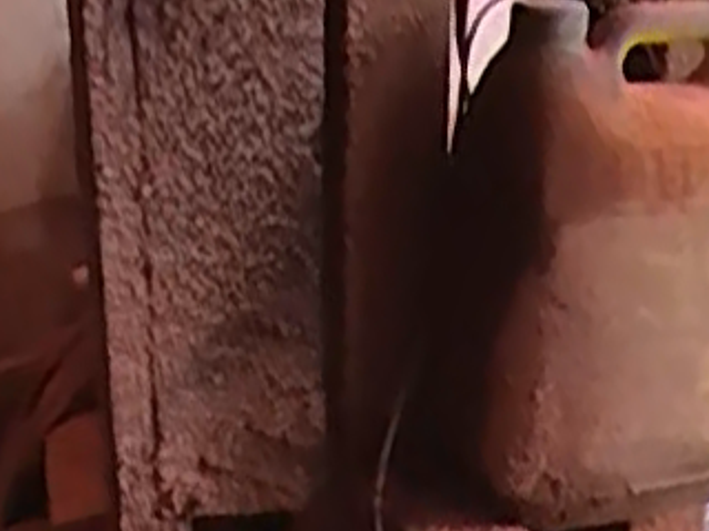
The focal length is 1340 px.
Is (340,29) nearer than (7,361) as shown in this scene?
Yes

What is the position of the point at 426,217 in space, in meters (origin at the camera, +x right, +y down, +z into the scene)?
(0.043, -0.028, 0.796)

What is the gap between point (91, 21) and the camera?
0.70 m

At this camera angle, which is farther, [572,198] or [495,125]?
[495,125]

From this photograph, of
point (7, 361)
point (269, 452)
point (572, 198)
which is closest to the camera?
point (572, 198)

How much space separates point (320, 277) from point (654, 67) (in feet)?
0.78

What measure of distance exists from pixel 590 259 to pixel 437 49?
0.517 feet

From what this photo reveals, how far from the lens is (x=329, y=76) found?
73.7 cm

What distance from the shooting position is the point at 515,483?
0.74 m

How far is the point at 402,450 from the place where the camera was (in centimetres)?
78.8

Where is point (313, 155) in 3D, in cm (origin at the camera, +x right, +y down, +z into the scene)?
(-2.3, -6.1, 74.9)

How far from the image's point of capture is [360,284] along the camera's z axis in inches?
30.47

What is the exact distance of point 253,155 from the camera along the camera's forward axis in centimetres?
73.6

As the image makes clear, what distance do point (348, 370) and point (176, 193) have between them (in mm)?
152

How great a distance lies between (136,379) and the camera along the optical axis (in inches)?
28.92

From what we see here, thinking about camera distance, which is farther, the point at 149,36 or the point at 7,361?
the point at 7,361

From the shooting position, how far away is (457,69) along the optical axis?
78.4 cm

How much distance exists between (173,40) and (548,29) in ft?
0.65

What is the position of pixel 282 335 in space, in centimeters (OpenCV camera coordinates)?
(-4.1, 4.0, 76.6)

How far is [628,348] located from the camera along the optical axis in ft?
2.35

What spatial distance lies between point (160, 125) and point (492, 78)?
0.19 metres

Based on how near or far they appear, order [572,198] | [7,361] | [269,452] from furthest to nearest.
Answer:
[7,361] → [269,452] → [572,198]
